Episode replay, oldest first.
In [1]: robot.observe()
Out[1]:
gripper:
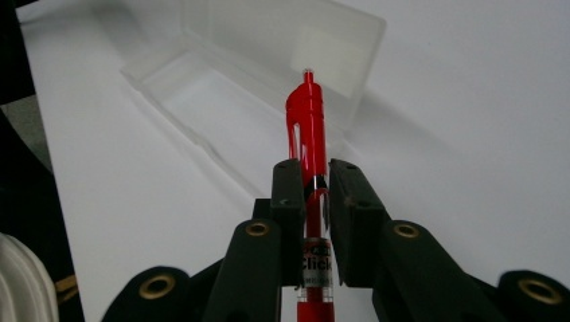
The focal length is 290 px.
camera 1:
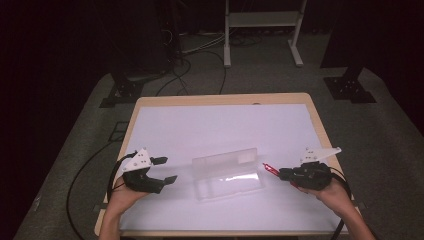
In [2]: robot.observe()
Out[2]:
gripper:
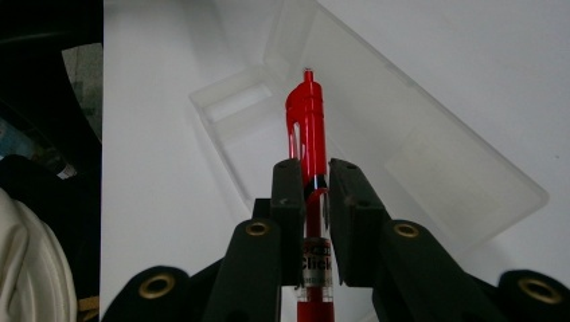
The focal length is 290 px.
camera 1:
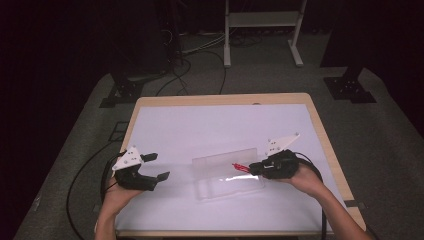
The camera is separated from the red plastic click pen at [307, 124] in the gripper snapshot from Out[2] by 9.9cm.
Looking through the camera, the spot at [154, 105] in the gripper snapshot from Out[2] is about 27.7cm away.
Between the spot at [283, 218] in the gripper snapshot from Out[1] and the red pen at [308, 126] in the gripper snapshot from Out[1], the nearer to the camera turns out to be the spot at [283, 218] in the gripper snapshot from Out[1].
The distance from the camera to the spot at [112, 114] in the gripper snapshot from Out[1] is 27.0cm.
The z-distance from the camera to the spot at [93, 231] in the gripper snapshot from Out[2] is 29.3cm.
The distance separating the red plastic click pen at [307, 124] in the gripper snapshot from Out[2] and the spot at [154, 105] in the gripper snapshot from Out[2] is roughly 22.5cm.
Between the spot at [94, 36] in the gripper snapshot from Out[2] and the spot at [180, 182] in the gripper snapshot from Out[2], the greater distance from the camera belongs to the spot at [94, 36] in the gripper snapshot from Out[2].
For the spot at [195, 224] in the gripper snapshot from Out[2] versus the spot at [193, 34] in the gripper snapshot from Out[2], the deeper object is the spot at [193, 34] in the gripper snapshot from Out[2].
